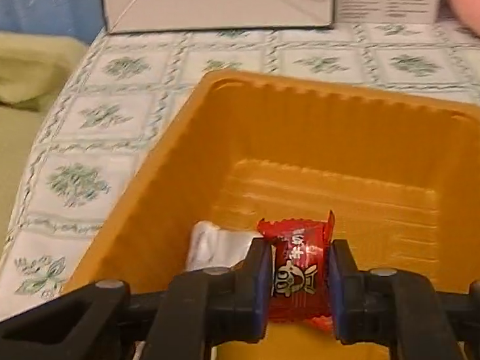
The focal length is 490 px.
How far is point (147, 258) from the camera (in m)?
0.263
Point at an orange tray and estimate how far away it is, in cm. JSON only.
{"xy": [335, 117], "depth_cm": 35.8}
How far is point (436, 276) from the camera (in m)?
0.300
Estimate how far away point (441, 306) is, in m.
0.085
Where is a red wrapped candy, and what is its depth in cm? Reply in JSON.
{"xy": [297, 271], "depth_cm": 14.1}
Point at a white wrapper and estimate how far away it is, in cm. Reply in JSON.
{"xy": [217, 245], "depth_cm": 28.6}
